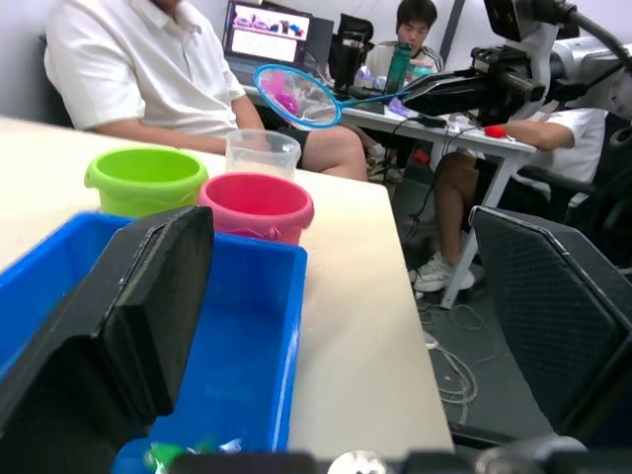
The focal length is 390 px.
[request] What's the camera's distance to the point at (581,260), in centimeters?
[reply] 6.5 centimeters
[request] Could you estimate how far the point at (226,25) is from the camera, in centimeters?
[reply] 159.4 centimeters
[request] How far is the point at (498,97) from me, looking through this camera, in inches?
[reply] 13.6 inches
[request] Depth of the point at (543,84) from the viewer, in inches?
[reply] 12.8 inches
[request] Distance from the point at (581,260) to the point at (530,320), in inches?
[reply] 0.6 inches
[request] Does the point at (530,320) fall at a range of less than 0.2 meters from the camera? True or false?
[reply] true
